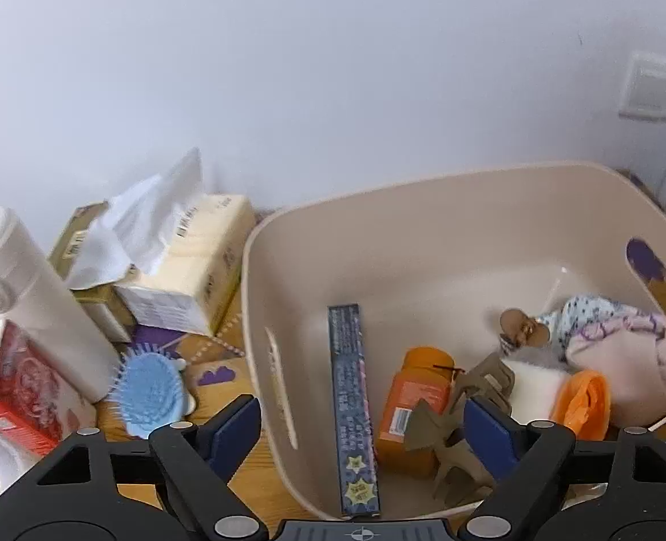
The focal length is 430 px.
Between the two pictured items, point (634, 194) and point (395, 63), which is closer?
point (634, 194)

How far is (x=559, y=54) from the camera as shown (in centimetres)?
37.1

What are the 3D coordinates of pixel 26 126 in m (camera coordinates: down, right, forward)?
(-0.151, -0.309, 0.330)

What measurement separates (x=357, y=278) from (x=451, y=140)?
21.0cm

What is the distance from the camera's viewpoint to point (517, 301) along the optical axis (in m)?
0.350

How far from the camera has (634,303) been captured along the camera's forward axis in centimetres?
28.7

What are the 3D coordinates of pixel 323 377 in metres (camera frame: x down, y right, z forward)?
(0.082, -0.008, 0.320)

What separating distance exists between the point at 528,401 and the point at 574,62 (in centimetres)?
37.9

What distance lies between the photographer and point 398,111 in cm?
40.7

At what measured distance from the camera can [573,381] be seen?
21.8 cm

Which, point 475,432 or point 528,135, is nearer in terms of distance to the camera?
point 475,432

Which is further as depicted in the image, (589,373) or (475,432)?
(589,373)

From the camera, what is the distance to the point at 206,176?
1.383 feet

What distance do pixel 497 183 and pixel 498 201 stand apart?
0.017m

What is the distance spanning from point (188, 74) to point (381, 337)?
0.289 meters

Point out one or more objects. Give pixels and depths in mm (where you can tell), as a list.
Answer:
- white bottle (27, 304): 234 mm
- tissue pack (187, 264): 330 mm
- beige bin (479, 201): 310 mm
- orange jar (416, 390): 253 mm
- small doll (578, 322)
- blue hairbrush (150, 393): 302 mm

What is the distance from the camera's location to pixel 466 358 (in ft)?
1.045

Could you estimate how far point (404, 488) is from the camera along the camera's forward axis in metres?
0.259
